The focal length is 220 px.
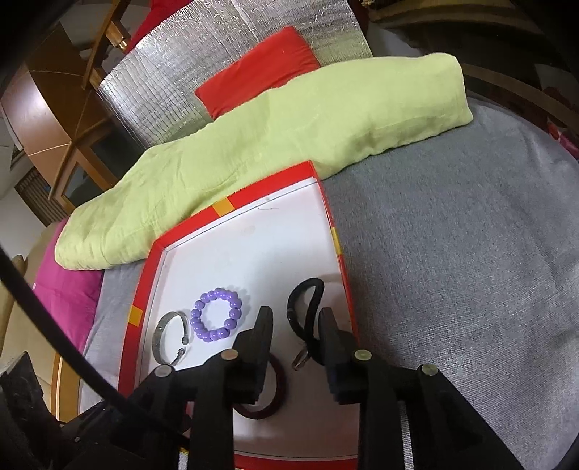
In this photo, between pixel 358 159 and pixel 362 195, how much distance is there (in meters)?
0.06

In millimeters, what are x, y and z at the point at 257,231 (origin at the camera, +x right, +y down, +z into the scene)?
(-38, -25, 234)

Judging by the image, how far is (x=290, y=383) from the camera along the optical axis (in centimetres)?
12.6

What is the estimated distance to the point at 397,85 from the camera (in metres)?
0.17

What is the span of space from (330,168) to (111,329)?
0.45 metres

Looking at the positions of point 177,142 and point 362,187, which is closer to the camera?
point 362,187

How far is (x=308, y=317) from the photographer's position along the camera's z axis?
14.5cm

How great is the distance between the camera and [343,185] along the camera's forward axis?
0.748 feet

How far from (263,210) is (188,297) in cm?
13.1

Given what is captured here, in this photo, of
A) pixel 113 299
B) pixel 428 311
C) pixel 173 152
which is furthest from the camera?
pixel 173 152

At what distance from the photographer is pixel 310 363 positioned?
13.0 centimetres

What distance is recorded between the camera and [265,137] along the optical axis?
266mm

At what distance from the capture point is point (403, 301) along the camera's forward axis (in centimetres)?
13.3

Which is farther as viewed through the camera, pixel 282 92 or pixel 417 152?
pixel 282 92

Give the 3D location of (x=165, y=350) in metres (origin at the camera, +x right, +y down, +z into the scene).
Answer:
(-0.137, 0.103, 0.195)

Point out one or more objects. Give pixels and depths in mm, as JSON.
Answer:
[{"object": "tray", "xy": [147, 289], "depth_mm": 261}, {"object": "carabiner clip", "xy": [306, 315], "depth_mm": 151}]

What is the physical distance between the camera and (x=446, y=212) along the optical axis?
154 mm

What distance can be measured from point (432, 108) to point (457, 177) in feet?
0.30
